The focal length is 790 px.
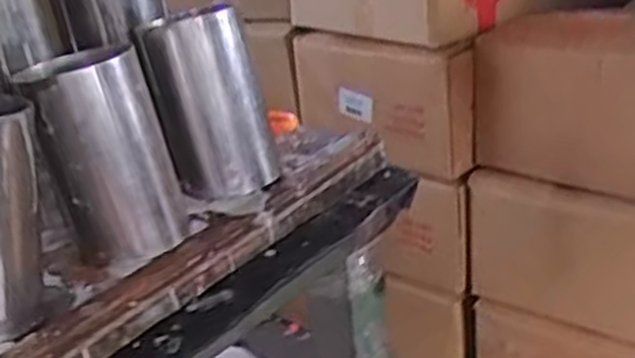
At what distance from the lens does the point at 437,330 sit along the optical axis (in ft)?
4.640

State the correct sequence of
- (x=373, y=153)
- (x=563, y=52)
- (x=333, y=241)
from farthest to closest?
1. (x=563, y=52)
2. (x=373, y=153)
3. (x=333, y=241)

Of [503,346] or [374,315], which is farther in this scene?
[503,346]

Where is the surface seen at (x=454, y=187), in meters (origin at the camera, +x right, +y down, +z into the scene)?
(0.229, 0.014, 1.314)

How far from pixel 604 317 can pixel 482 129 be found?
1.163 ft

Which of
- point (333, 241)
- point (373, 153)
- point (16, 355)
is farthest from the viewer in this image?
point (373, 153)

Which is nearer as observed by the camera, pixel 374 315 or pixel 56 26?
pixel 56 26

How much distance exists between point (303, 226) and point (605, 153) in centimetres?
78.4

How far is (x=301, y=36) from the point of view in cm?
151.0

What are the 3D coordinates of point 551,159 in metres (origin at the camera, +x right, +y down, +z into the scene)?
(0.362, -0.029, 1.217)

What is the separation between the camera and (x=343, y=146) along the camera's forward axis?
62.5 centimetres

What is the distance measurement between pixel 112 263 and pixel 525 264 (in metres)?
0.917

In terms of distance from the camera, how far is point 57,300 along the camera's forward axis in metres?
0.467

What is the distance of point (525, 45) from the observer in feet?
3.943

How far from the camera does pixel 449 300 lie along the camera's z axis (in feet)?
4.573

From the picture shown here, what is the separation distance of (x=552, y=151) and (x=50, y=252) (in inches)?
34.81

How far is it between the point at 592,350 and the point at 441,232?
0.307 meters

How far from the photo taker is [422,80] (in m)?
1.292

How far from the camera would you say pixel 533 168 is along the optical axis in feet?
4.036

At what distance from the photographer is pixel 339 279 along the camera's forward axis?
62.0cm

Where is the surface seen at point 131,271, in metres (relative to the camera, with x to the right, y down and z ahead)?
(-0.115, 0.057, 0.484)

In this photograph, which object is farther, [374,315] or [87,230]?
[374,315]

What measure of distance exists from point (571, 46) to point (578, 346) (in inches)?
18.69
